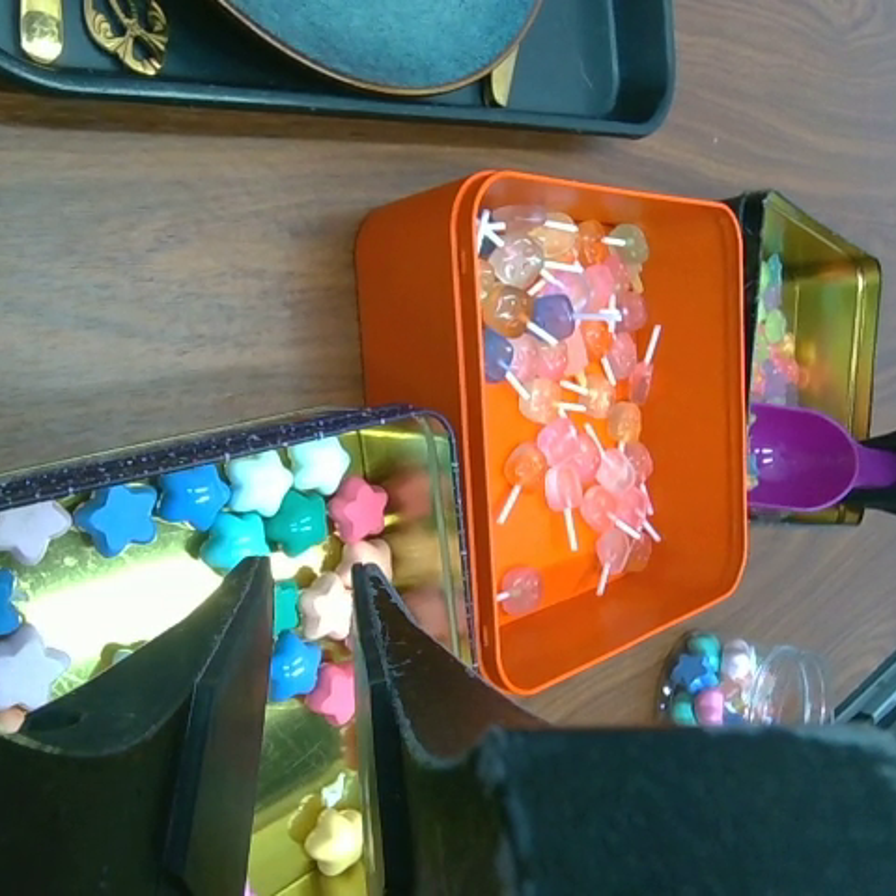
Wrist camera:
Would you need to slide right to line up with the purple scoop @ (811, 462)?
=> Yes
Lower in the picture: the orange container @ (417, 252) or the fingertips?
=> The fingertips
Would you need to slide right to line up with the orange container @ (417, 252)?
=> Yes
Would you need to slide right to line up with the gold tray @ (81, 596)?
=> No
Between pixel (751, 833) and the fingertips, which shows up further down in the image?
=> Pixel (751, 833)
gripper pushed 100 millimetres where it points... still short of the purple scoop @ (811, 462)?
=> Yes
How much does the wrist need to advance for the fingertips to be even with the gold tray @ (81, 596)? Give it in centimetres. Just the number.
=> 3.0
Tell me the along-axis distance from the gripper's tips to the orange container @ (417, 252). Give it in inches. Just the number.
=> 5.3
